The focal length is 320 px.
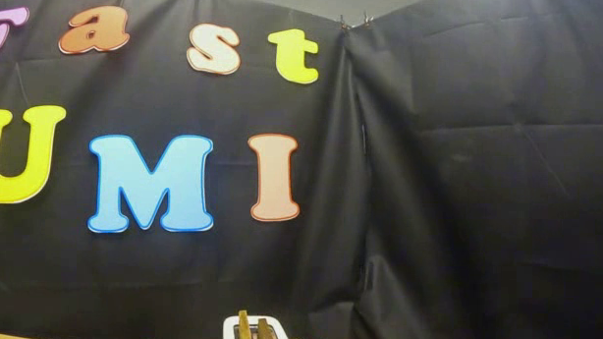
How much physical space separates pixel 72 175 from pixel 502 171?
118.8 centimetres

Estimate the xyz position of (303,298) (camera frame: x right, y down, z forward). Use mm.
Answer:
(23, 521, 1054)

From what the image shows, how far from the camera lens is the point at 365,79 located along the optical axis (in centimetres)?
123.0

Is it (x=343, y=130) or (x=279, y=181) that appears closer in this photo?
(x=279, y=181)

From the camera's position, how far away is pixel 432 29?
3.004 feet

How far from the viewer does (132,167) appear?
82.2 centimetres

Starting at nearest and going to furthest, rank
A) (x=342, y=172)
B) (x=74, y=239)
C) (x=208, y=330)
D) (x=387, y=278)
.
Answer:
(x=74, y=239)
(x=208, y=330)
(x=387, y=278)
(x=342, y=172)

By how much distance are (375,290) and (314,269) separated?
9.65 inches

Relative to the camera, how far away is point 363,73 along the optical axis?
1.235m

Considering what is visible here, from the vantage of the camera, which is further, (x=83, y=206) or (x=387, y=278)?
(x=387, y=278)

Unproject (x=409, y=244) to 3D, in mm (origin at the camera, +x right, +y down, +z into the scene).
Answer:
(374, 269, 1000)

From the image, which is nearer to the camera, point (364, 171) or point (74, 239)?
point (74, 239)

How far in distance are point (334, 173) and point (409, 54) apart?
0.585 meters

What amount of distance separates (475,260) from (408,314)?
1.110 feet

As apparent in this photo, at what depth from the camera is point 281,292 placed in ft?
3.405

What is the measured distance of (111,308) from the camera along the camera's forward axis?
2.365 feet

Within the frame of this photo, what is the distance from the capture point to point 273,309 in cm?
101.3

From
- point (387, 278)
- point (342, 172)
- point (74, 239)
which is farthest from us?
point (342, 172)

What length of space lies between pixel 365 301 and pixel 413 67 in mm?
955

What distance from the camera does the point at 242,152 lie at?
1.028 metres

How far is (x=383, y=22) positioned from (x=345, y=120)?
1.700 feet

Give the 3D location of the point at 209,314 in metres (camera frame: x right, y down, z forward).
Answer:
(-0.286, 0.534, 0.891)

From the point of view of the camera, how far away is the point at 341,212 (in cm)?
114.6
